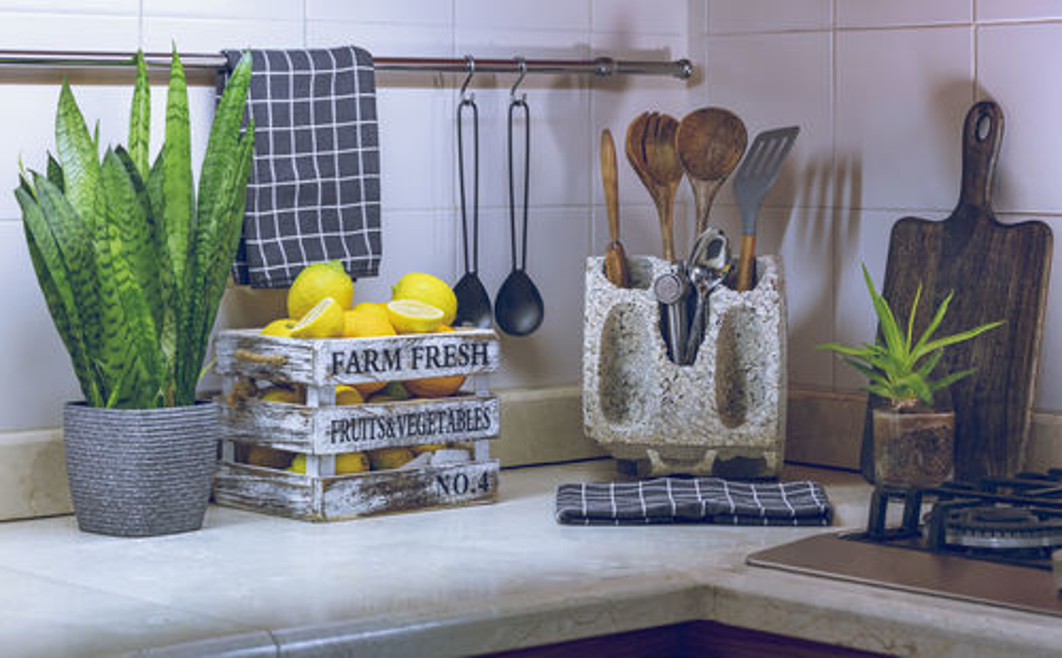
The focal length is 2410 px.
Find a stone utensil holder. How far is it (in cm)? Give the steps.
Position in the image: (687, 395)
Opposite edges: (585, 325), (784, 427)
Size in pixels = sqrt((784 - 585)^2 + (427 - 325)^2) = 224 px
Physical size: about 24.8 cm
Distance = focal length * physical size / size in pixels = 2410 * 24.8 / 224 = 266.8 cm
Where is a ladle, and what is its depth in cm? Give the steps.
Position in the image: (519, 285)
Opposite edges: (519, 334), (521, 62)
Size in pixels = sqrt((521 - 519)^2 + (334 - 62)^2) = 272 px
Physical size: about 32.0 cm
Distance = focal length * physical size / size in pixels = 2410 * 32.0 / 272 = 283.5 cm
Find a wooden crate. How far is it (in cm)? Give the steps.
Position in the image: (355, 423)
Opposite edges: (224, 427), (500, 419)
Size in pixels = sqrt((500 - 224)^2 + (427 - 419)^2) = 276 px
Physical size: about 28.7 cm
Distance = focal length * physical size / size in pixels = 2410 * 28.7 / 276 = 250.6 cm
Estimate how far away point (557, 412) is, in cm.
288.1
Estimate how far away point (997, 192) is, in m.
2.65
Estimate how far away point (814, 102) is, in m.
2.86
